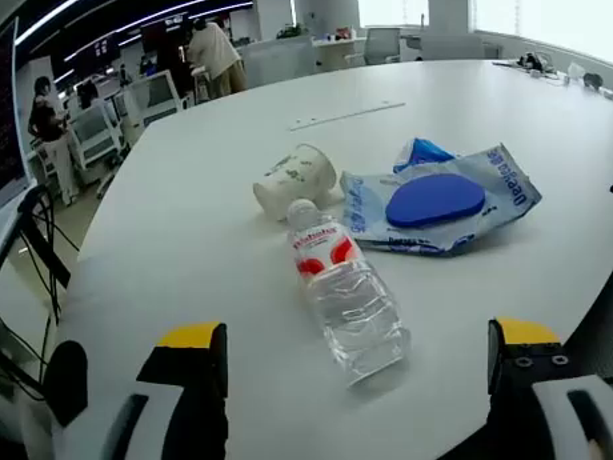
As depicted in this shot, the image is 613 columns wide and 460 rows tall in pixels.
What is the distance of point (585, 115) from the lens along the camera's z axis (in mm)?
469

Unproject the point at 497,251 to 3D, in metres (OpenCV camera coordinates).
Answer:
(0.190, 0.026, 0.235)

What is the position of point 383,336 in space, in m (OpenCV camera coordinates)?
(0.049, 0.073, 0.175)

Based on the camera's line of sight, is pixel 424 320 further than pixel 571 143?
No

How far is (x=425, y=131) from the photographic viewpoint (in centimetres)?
47.0

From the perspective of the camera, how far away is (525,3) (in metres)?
1.26

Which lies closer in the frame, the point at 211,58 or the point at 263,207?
the point at 263,207

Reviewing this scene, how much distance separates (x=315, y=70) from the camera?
1.59 metres

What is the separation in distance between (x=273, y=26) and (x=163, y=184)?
5.84 metres

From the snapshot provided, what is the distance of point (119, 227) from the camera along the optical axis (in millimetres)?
399

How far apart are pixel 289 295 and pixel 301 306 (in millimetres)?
17

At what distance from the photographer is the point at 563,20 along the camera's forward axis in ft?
3.37

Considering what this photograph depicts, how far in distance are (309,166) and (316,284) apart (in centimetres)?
16.4

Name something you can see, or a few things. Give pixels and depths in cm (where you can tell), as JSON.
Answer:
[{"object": "paper cup", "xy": [293, 180], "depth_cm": 30.8}, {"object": "thin pale strip", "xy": [347, 115], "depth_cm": 58.8}, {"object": "wipes packet", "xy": [441, 204], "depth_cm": 26.8}, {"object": "white table", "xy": [189, 231], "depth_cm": 35.4}, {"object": "clear water bottle", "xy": [343, 292]}]

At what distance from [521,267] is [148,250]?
440mm

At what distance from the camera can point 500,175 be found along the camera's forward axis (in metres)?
0.25

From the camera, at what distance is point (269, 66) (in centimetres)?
156.6

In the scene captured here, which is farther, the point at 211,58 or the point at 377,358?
the point at 211,58
